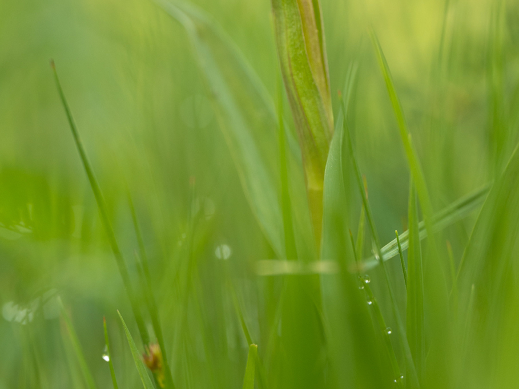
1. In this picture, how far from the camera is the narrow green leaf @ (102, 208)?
Somewhere near 0.193 m.
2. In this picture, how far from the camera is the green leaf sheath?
Somewhere near 0.217 m.
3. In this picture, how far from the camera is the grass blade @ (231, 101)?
Somewhere near 0.242 m.
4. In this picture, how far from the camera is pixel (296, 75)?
Somewhere near 0.217 m.
